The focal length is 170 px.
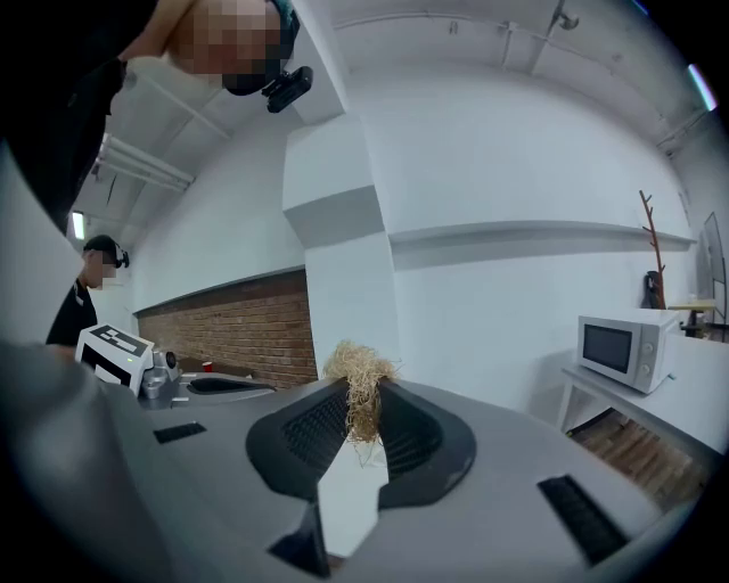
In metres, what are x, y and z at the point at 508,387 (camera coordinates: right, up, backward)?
(0.833, -0.561, -0.743)

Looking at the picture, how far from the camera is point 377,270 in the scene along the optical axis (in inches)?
28.63

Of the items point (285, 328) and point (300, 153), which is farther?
point (285, 328)

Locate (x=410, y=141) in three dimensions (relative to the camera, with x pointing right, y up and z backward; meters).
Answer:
(0.247, 0.811, -0.740)

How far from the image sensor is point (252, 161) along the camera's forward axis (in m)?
1.021

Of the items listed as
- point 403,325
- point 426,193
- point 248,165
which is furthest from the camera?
point 248,165

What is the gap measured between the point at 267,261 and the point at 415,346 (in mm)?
977

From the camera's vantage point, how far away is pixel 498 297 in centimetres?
78.5

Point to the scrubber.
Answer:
[358,370]

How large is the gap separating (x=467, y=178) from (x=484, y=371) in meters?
1.020

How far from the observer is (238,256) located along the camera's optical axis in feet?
3.217

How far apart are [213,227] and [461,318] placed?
1863 millimetres

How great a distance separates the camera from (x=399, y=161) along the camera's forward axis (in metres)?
0.754

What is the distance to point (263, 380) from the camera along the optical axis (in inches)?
42.01

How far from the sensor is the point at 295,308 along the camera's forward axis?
102.5 centimetres

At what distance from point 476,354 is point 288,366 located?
3.739 feet

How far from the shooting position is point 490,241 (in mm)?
802

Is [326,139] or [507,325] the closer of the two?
[326,139]
